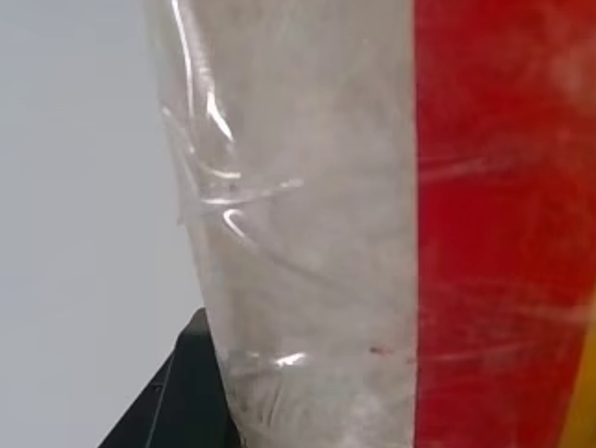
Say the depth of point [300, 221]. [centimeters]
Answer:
5.8
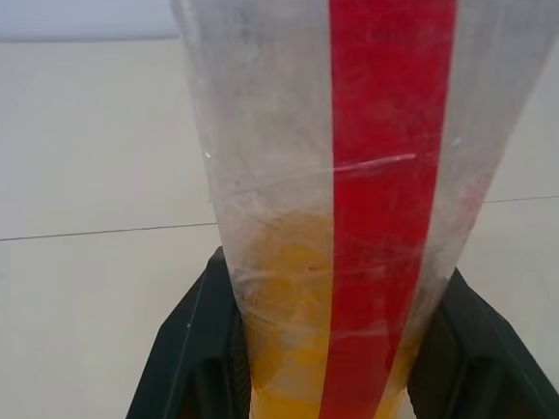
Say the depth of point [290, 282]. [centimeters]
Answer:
5.9
